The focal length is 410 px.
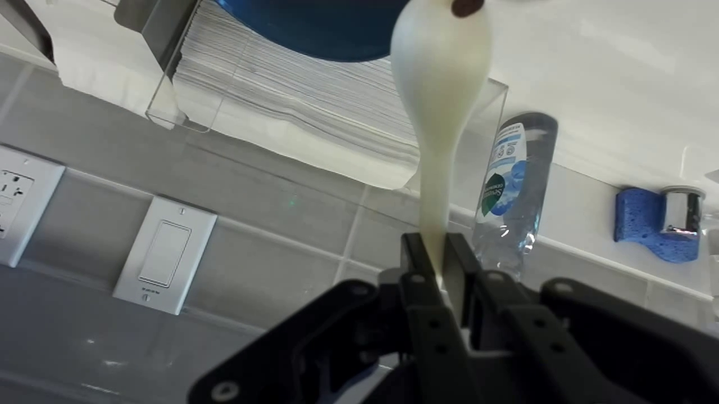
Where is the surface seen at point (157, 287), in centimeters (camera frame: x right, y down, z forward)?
(-21.3, 8.6, 42.9)

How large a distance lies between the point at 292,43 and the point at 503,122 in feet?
0.86

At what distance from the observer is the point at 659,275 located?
55.2cm

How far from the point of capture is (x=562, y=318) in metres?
0.11

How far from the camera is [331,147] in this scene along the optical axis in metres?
0.39

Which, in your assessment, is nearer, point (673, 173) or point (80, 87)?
point (80, 87)

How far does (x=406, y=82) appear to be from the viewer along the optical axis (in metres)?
0.17

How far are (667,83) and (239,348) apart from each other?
476 mm

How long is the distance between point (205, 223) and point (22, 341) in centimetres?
20.1

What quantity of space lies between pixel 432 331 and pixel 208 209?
0.41 m

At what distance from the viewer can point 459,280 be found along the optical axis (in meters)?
0.14

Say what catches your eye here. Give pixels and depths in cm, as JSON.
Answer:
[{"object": "pale cream spoon", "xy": [440, 78], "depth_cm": 16.5}]

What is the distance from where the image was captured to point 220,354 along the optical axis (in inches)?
17.01

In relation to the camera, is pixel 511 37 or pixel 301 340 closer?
pixel 301 340

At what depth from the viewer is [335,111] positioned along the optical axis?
0.38 m

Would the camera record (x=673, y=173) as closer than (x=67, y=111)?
No

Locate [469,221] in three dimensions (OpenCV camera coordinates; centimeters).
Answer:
(13.3, 2.1, 51.0)

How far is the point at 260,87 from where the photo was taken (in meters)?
0.37
